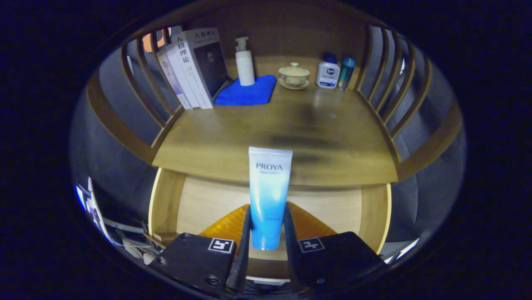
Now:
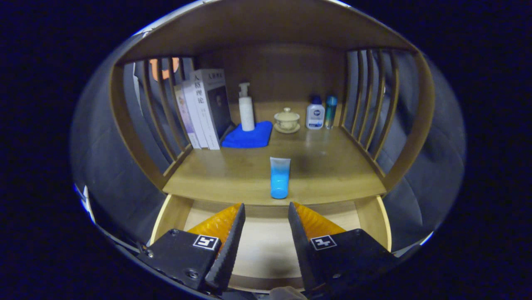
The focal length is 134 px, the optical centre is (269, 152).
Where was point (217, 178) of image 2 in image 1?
[207, 146]
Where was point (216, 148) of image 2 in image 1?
[208, 107]
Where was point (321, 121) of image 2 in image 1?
[334, 81]
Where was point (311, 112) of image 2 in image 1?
[324, 70]
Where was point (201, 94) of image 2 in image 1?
[186, 53]
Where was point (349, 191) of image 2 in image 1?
[359, 173]
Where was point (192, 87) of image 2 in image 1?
[175, 48]
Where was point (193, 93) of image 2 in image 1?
[177, 54]
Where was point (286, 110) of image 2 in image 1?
[294, 65]
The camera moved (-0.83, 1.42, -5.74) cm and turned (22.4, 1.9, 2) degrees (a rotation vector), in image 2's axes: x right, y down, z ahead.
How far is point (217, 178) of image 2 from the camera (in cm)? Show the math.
Match in image 1: (207, 146)
Lens distortion: too large to triangulate
Depth by eye: about 27.6 cm
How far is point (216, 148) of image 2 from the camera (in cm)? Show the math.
Match in image 1: (208, 107)
Lens distortion: too large to triangulate
Depth by eye: about 37.8 cm
